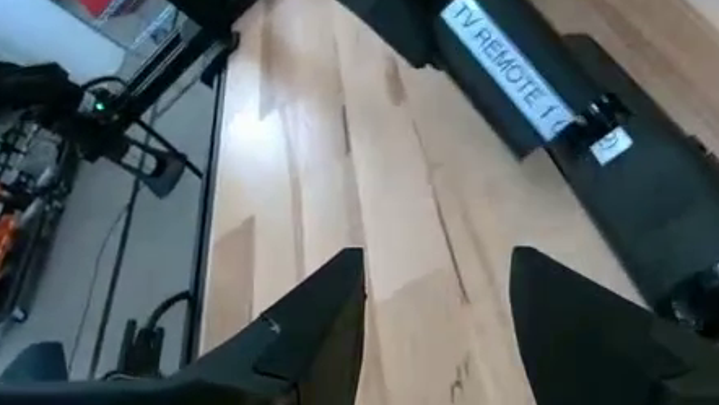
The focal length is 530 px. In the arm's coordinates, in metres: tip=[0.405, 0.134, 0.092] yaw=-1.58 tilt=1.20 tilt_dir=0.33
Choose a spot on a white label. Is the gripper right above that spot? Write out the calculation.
White label: pixel (496, 52)
Where the gripper would land: (617, 388)
Error right in the picture ≈ 0.012 m, ignoring height (the point only appears left of the landing spot because of the viewpoint)
Error up in the picture ≈ 0.088 m
Picture right, in the arm's axes = (cos(yaw), sin(yaw)) = (cos(-1.58), sin(-1.58)) = (-0.009, -1.000)
Picture up, in the arm's axes = (-sin(yaw), cos(yaw)) = (1.000, -0.009)
Move = error right × picture right + error up × picture up = 0.012 × (-0.009, -1.000) + 0.088 × (1.000, -0.009) = (0.088, -0.013) m
Target = tip + move = (0.405, 0.134) + (0.088, -0.013) = (0.493, 0.121) m
Distance to move = √(0.088² + (-0.013)²) = 0.089 m
Lined up (within 0.02 m)? 0.089 ≥ 0.02, so no
